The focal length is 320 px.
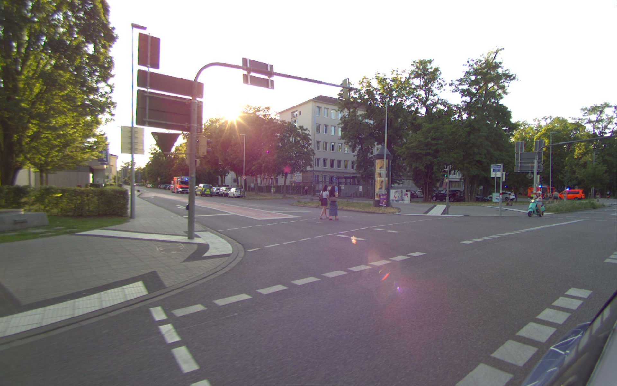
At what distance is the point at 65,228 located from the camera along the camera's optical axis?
10.4 meters

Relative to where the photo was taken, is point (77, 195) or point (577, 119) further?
point (577, 119)

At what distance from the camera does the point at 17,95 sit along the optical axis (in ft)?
43.7

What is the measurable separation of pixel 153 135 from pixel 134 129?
6638mm

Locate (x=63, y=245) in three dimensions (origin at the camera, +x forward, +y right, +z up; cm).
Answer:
(777, -586, -131)

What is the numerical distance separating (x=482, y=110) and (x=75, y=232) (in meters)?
38.0

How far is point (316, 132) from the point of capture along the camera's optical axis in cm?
6141

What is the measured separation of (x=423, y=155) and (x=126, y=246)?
35584 millimetres

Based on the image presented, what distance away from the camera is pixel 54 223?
11329mm

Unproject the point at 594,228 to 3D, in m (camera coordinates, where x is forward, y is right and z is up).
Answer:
(12.67, 11.53, -1.51)

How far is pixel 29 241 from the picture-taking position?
8.09 m

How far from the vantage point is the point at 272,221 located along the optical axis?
14725 millimetres

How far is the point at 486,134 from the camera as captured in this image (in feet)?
114

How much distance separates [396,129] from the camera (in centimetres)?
5255

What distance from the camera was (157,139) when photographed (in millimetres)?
9396

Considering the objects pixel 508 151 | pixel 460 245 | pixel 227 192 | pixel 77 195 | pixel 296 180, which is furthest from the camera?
pixel 296 180

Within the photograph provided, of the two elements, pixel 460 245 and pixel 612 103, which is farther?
pixel 612 103

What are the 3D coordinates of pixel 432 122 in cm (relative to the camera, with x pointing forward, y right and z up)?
(4106, 1644, 833)

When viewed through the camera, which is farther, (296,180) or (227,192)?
(296,180)

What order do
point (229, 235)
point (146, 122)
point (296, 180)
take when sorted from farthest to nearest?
point (296, 180) → point (229, 235) → point (146, 122)

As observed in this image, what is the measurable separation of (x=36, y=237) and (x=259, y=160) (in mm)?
35504

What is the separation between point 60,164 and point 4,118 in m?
13.5

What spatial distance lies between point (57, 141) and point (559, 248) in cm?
2040
